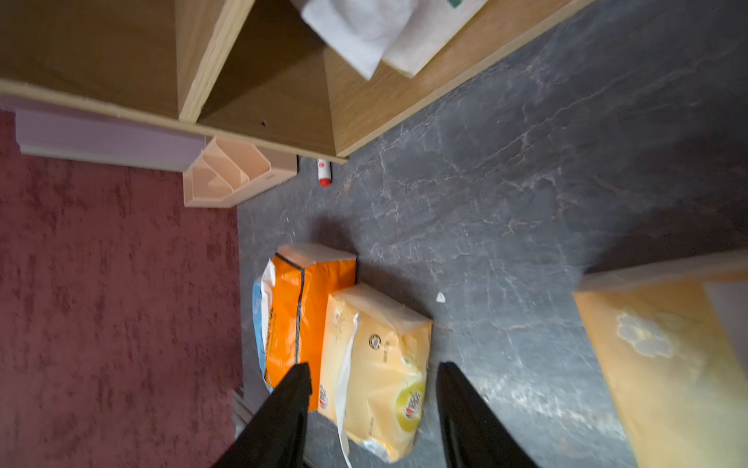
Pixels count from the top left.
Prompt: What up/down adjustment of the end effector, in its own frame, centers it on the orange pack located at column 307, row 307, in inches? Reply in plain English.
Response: The up/down move of the end effector in its own frame that lines it up with the orange pack located at column 307, row 307 is 3.8 inches down.

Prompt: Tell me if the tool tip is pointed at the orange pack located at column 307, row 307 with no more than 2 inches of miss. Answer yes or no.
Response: No.

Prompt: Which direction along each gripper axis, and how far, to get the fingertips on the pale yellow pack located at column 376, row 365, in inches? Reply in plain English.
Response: The hand-frame displacement from the fingertips to the pale yellow pack located at column 376, row 365 is 0.2 inches to the right, 4.3 inches down and 3.5 inches forward.

